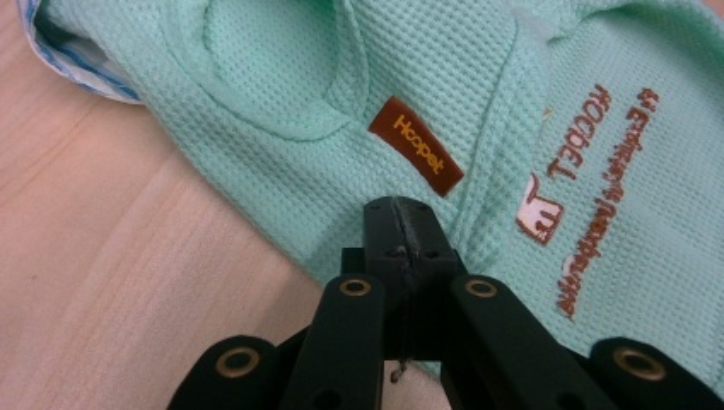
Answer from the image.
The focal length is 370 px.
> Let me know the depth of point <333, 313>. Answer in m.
0.063 m
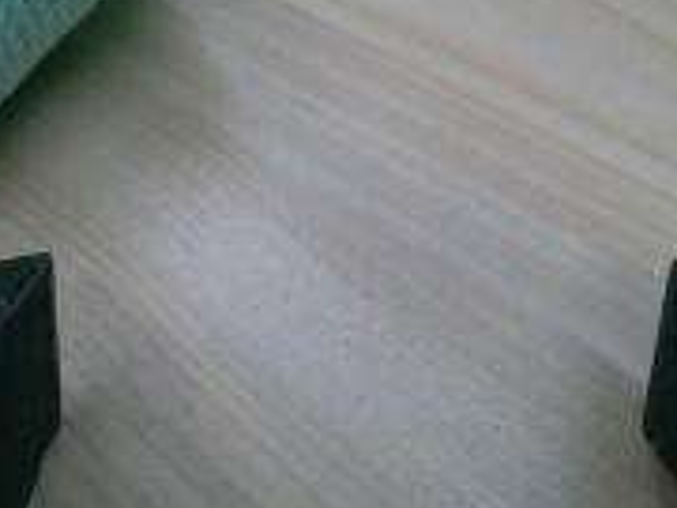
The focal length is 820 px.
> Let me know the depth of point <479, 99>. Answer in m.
0.133 m
